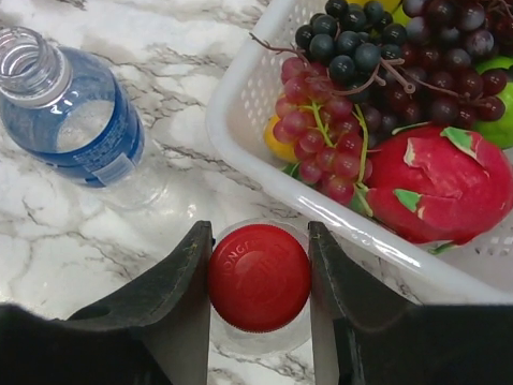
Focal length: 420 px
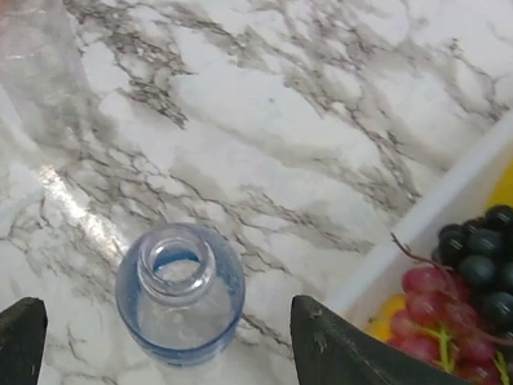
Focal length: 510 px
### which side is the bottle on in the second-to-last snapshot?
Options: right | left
left

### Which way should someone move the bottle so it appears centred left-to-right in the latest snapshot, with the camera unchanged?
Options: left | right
right

